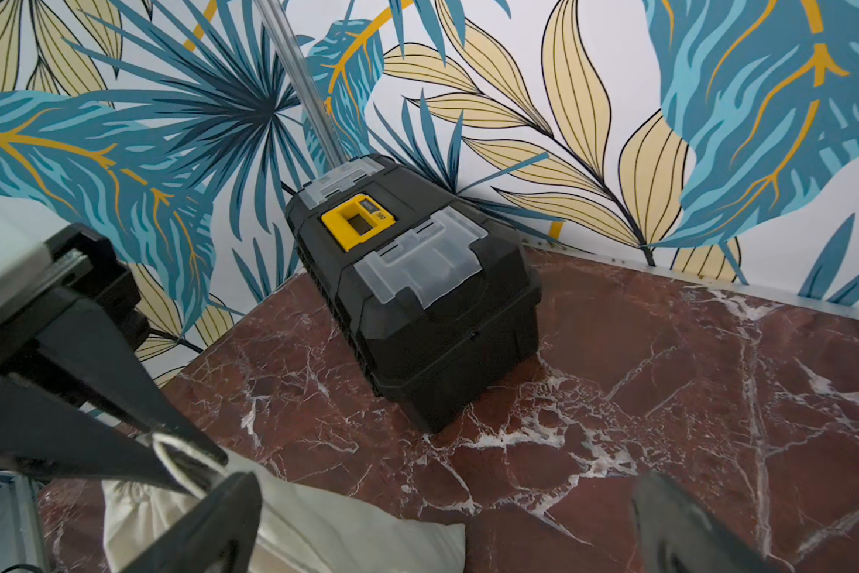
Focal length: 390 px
Measured across, the black toolbox at column 424, row 277 comes to 21.7 centimeters.
